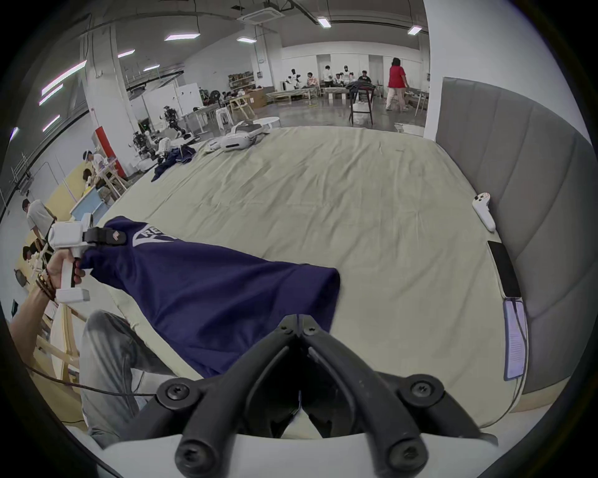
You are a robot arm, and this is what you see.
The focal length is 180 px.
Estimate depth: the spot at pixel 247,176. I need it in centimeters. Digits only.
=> 54.3
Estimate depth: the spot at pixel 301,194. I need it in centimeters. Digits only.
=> 43.6
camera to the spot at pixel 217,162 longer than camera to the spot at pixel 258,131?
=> no
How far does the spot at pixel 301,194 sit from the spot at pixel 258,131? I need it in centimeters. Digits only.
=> 61.1
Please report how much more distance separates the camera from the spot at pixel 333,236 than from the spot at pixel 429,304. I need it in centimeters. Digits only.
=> 11.6
